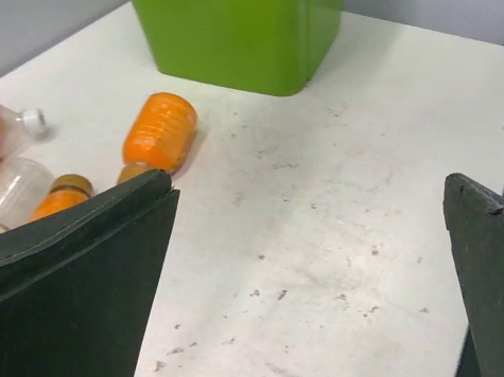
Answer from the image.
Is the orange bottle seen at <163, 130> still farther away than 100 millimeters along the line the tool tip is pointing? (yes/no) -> yes
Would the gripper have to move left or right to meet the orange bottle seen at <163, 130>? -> left
